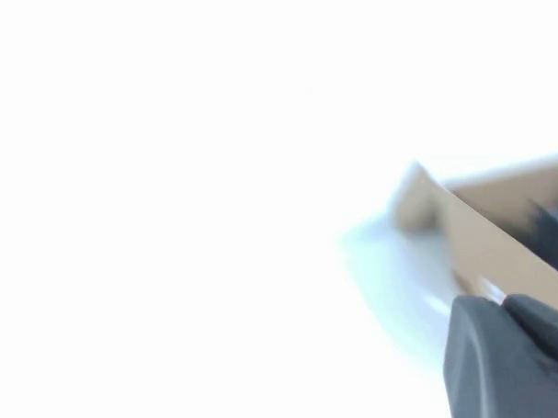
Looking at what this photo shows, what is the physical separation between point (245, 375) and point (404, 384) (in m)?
0.153

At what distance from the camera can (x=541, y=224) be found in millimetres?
592

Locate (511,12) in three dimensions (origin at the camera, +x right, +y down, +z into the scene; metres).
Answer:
(0.269, -0.227, 0.656)

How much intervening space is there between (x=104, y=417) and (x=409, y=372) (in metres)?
0.287

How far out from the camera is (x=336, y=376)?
51.8 centimetres

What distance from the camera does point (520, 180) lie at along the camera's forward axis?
0.594 meters

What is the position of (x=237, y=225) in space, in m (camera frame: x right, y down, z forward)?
(-0.053, 0.021, 0.707)

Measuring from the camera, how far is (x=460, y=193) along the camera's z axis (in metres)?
0.582

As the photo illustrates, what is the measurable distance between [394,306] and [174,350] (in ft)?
0.805

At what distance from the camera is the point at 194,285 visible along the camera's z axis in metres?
0.717

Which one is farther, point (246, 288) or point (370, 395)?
point (246, 288)

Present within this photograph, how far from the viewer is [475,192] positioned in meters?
0.588

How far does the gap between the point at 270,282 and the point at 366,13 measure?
336 millimetres

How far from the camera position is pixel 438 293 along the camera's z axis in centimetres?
61.7

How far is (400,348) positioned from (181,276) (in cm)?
30.0

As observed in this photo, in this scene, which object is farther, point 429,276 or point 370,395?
point 429,276

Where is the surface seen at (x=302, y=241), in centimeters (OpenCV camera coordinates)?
(3.2, 4.3, 73.8)

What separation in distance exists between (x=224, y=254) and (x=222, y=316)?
9.5 centimetres

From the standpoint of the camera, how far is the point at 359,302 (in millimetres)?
627

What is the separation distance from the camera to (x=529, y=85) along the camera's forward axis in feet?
2.273
